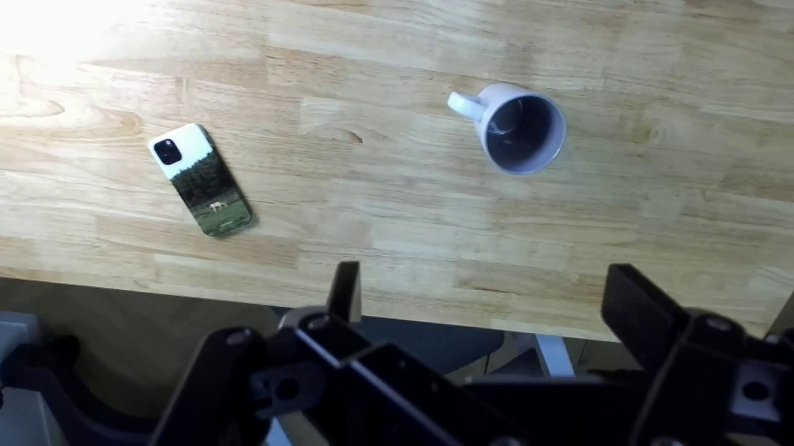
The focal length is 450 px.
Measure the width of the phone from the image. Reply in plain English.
The phone measures 7.7 centimeters across.
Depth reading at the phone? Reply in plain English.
In camera coordinates, the phone has a depth of 60.4 centimeters.
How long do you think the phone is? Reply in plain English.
Lengthwise, the phone comes in at around 15.3 centimeters.
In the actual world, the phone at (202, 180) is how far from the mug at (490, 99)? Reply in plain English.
The segment joining the phone and the mug has a length of 38.4 centimeters.
